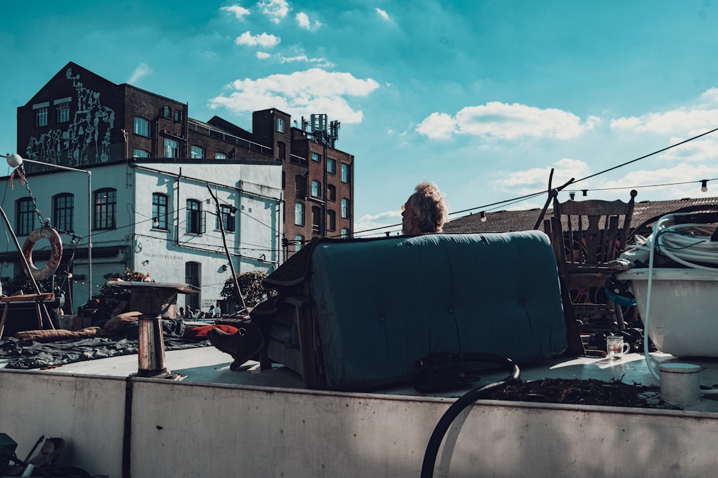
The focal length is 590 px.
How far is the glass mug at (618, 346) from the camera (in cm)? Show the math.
Opposite edges: (615, 335), (615, 360)
Real span ≈ 18.1 cm
Span in pixels = 360 - 335 = 25 px
Depth = focal length × real span / span in pixels = 590 × 18.1 / 25 = 427.2 cm
